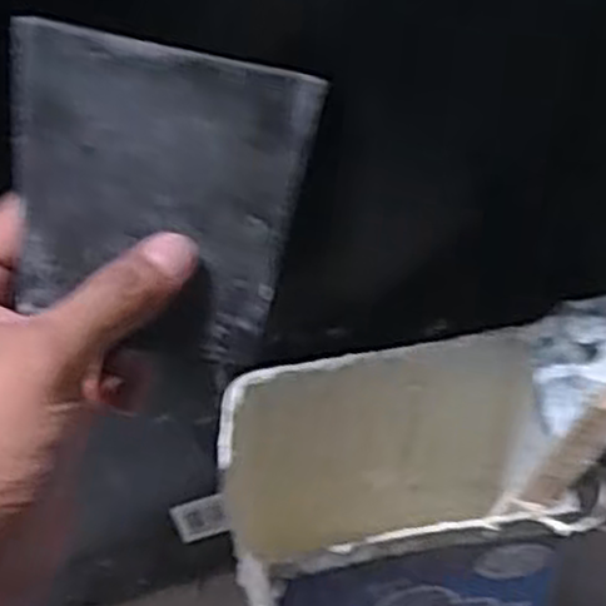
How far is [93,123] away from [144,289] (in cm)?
6.0

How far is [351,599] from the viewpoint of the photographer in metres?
0.47

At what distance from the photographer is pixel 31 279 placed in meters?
0.32

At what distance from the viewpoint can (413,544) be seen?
443mm

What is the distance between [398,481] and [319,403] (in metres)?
0.11

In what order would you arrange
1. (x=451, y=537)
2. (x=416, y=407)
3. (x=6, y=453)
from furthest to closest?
(x=416, y=407), (x=451, y=537), (x=6, y=453)

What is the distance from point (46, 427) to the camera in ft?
0.94

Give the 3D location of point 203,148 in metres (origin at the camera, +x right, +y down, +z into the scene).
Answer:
(-0.033, -0.051, 0.341)

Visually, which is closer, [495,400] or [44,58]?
[44,58]

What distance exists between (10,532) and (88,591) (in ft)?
1.97

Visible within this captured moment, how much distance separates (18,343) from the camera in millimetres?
288

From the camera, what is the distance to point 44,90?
1.065ft

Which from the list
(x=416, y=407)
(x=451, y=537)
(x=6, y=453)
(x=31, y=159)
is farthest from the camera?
(x=416, y=407)

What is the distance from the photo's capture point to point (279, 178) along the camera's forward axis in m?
0.34

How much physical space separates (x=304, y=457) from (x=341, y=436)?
0.03 m

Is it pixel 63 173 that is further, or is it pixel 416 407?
pixel 416 407

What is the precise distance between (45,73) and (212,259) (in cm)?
7.9

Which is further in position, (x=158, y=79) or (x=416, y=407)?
(x=416, y=407)

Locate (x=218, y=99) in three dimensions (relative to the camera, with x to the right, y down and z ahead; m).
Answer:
(-0.028, -0.067, 0.343)

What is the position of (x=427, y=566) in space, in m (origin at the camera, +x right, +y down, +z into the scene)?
(0.059, 0.124, 0.465)

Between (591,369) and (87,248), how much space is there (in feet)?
0.81

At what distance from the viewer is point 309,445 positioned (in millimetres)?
559

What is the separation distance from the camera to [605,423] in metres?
0.40
